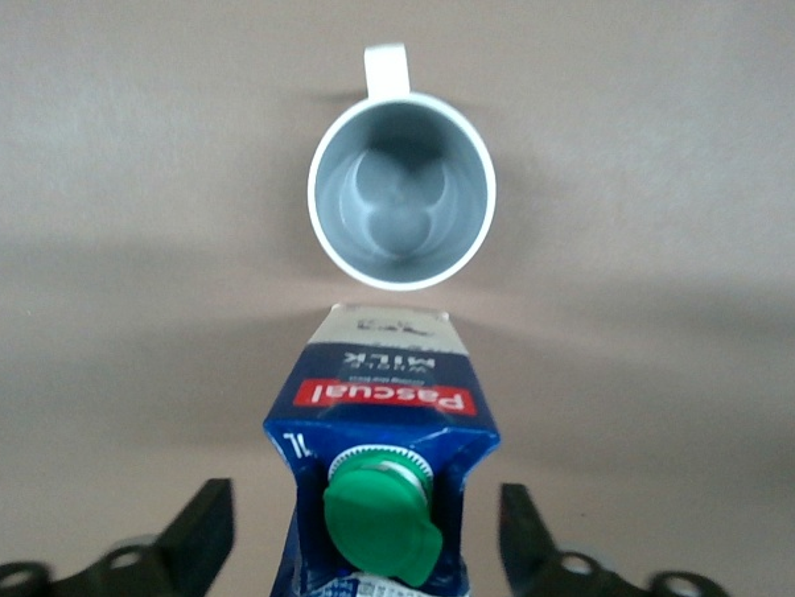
> Give me the fingertip distance to the milk at (379, 456).
About 3.5 centimetres
> Tell me the up/down offset of the cup at (402, 189) relative to the end effector's line of sight in the wrist image.
12.9 centimetres up
> Looking at the image, how far left or right of the fingertips is the cup at (402, 189)?
1.2 centimetres to the right
